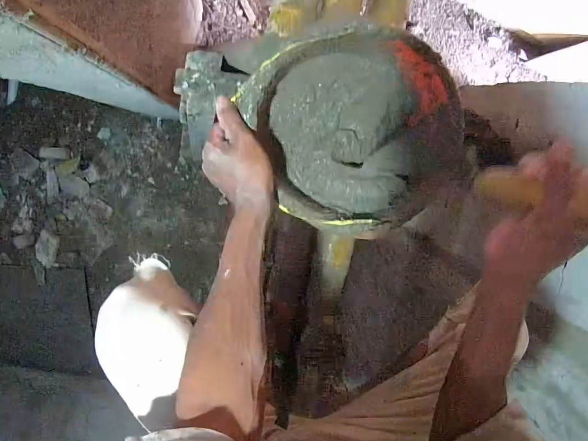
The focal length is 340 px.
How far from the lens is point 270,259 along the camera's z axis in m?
0.656

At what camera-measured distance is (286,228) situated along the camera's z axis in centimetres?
65.1

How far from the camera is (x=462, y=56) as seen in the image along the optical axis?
2.017m

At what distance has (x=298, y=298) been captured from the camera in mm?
667

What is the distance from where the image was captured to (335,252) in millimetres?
661

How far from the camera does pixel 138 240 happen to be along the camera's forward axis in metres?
1.971

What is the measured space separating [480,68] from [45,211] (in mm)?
3031

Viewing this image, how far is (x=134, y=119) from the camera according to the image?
1730 millimetres

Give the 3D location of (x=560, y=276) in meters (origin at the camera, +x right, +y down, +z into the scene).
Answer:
(0.560, 0.097, 0.557)

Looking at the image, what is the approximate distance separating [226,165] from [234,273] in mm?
126

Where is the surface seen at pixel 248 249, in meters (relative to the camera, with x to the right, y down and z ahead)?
(-0.046, 0.029, 0.347)

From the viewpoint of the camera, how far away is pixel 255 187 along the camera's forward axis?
376 mm

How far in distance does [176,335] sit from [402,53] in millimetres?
441

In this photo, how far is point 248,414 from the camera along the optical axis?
0.826 feet

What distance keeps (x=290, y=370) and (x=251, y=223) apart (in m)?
0.412

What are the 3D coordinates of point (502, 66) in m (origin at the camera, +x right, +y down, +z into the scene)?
(1.556, -1.272, 2.111)
